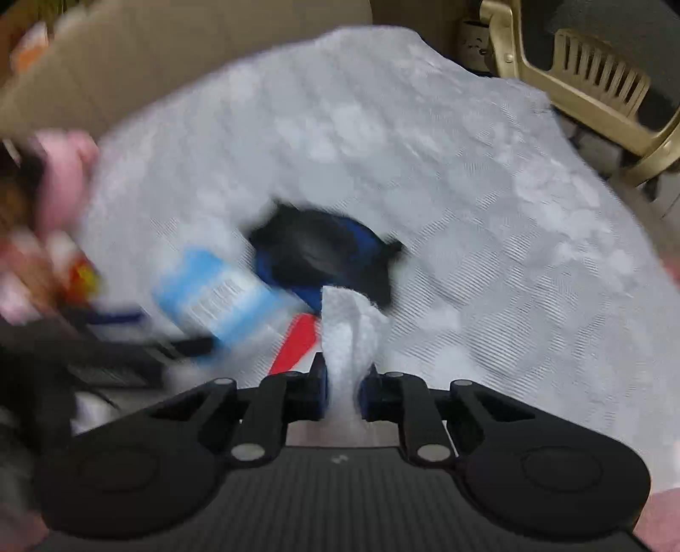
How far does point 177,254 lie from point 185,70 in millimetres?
538

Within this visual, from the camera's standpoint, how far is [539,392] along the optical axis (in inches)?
7.48

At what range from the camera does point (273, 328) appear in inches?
9.10

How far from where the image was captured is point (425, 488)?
0.05 m

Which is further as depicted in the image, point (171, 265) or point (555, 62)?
point (555, 62)

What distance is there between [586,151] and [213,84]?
3.189 ft

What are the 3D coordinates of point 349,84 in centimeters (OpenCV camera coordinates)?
(1.2, -30.9, 40.9)

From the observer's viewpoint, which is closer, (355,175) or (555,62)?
(355,175)

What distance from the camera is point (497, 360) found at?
209 millimetres

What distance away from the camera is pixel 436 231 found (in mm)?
268

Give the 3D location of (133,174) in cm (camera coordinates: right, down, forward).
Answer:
(-34.8, -19.0, 42.2)

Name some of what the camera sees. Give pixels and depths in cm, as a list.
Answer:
- crumpled white tissue (346, 335): 13.1 cm
- packet (216, 293): 22.8 cm

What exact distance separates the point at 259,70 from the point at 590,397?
705mm

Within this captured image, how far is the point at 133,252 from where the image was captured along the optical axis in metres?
0.34

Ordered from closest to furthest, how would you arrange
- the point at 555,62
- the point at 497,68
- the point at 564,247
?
1. the point at 564,247
2. the point at 555,62
3. the point at 497,68

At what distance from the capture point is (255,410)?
2.86 inches

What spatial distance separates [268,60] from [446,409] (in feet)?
2.28

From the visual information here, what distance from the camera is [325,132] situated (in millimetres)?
358
